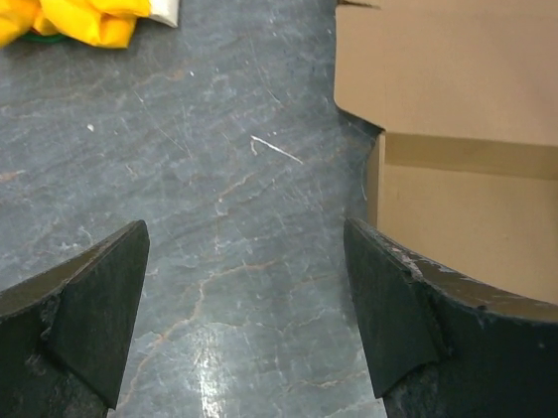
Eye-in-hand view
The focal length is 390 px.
<question>What's the z-distance of the neat carton seen at (446, 60) from the camera (inches)?</question>
<answer>The neat carton seen at (446, 60) sits about 16.6 inches away.</answer>
<question>Estimate how far the neat carton seen at (446, 60) sits to the left or right of the gripper tips. Use inches.</question>
<answer>Best guess: 8.8 inches to the right.</answer>
